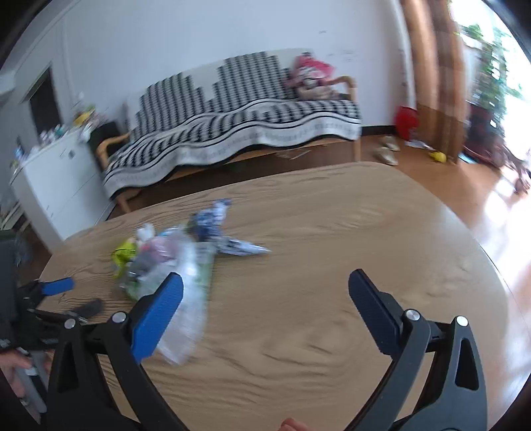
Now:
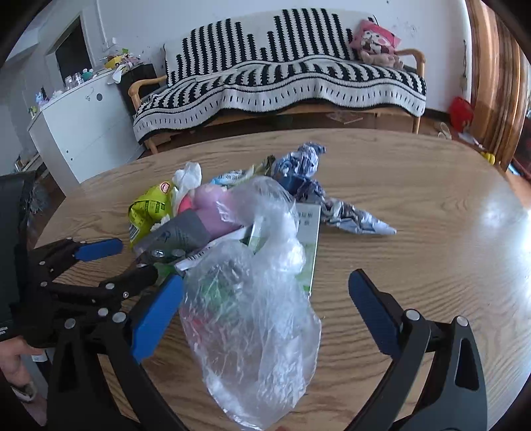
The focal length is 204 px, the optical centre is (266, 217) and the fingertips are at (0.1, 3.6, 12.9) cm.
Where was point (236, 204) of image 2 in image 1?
[171, 245]
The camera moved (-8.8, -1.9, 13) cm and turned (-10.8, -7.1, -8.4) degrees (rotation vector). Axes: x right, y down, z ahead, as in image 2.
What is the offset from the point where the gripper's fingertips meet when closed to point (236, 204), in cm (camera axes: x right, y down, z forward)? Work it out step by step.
In image 1: (171, 245)
Lens distortion: too large to triangulate
Depth ≈ 18.1 cm
Right of the camera = (x - centre x) × depth / focal length = (236 - 266) × 18.1 / 204 = -2.7 cm
Down from the camera = (y - centre y) × depth / focal length = (204 - 217) × 18.1 / 204 = -1.2 cm
Offset = (right, down, depth) - fingertips = (-2.7, -1.2, 18.1) - (0.1, 3.6, 12.9) = (-2.8, -4.8, 5.2) cm
Would closing now pinch that exact spot? no
